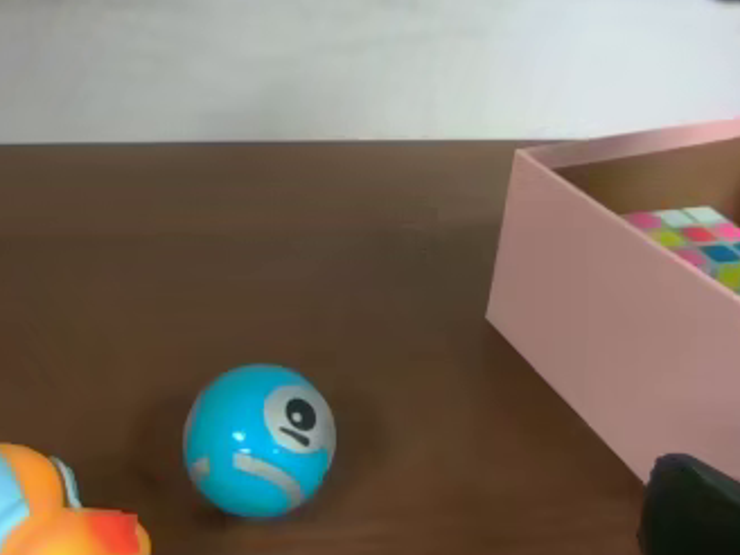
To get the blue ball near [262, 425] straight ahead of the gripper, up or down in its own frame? down
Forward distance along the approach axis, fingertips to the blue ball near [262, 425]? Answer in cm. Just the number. 13.4
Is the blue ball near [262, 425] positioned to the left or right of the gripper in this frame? left
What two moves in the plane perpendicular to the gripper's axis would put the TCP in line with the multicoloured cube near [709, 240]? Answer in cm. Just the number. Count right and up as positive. [+20.6, -9.0]
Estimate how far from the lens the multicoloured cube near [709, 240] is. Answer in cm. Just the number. 36.7
